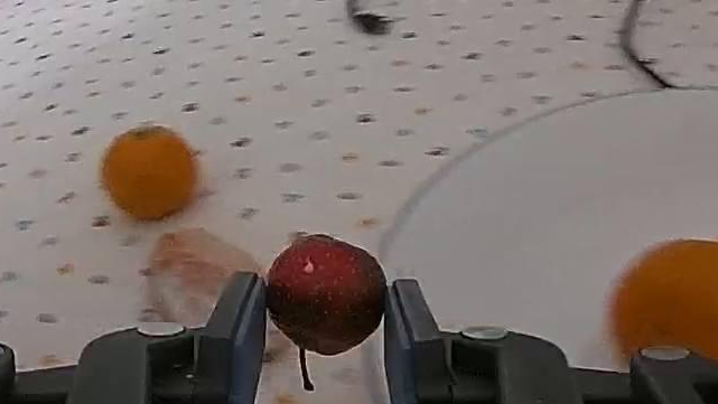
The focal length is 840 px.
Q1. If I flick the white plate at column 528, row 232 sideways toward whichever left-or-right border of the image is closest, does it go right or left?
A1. right

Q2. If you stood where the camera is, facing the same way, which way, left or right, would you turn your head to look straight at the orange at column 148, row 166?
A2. left

